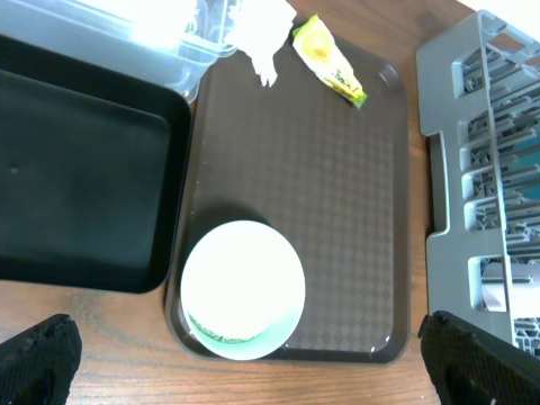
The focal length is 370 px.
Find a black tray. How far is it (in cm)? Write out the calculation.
Position in the image: (38, 142)
Opposite edges: (17, 279), (39, 50)
Span in pixels = √((39 - 17)² + (279 - 50)²) = 230 px
True span ≈ 18.9 cm
Distance from the camera = focal length × true span / span in pixels = 370 × 18.9 / 230 = 30.4 cm
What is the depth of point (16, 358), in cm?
7.1
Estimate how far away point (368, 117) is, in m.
0.50
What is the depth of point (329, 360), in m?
0.40
